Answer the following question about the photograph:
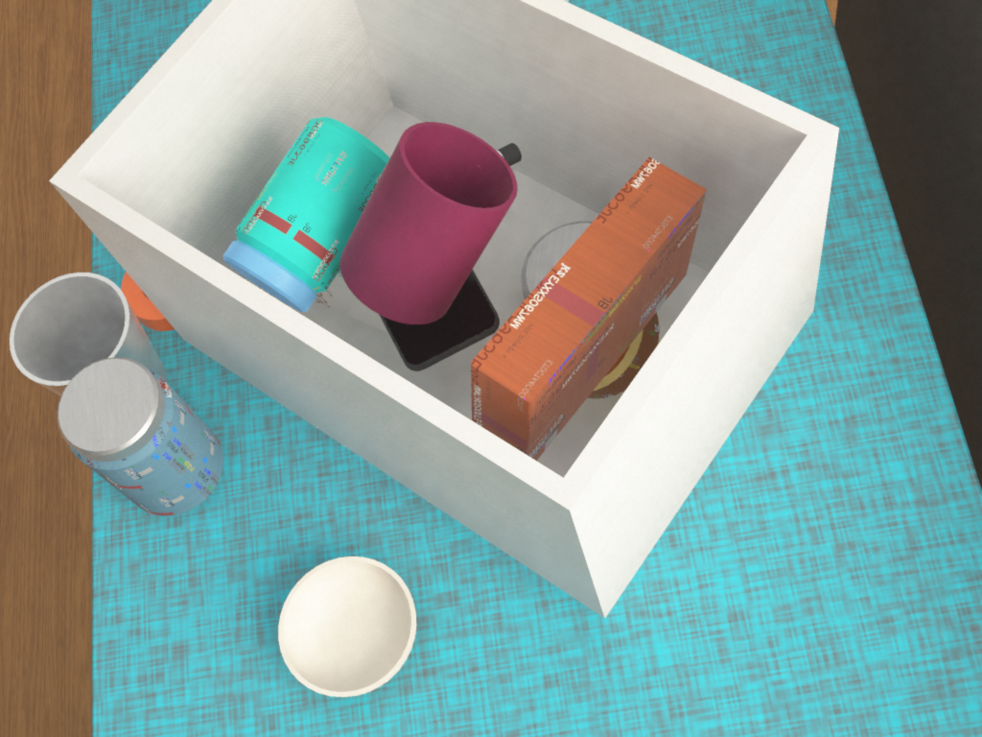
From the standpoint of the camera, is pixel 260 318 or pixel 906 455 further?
pixel 906 455

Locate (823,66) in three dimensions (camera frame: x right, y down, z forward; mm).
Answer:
(252, -229, 992)

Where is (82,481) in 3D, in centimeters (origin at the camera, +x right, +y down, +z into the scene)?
(-56.1, 15.5, 179.9)

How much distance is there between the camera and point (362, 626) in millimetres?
863

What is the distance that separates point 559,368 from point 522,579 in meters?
0.212

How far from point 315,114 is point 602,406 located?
0.299 metres

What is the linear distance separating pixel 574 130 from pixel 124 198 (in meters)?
0.298

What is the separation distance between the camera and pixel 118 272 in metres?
1.016

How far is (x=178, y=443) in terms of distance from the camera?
0.854 meters

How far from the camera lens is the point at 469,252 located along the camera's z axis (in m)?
0.770

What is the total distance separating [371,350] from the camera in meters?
0.949

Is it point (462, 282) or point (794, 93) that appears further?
point (794, 93)

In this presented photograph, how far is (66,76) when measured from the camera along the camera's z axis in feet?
6.921

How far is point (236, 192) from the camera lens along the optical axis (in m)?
0.922

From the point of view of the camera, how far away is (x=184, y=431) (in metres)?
0.859

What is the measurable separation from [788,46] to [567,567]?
1.535ft

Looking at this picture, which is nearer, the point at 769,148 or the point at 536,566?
the point at 769,148
